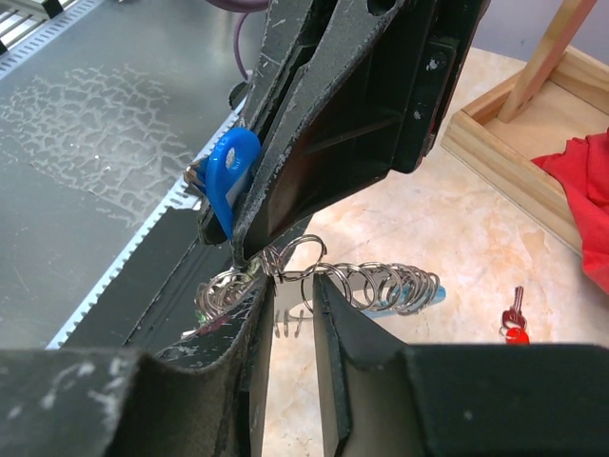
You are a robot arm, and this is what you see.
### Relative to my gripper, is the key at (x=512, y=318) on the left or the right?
Right

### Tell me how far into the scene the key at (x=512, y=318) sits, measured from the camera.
37.7 cm

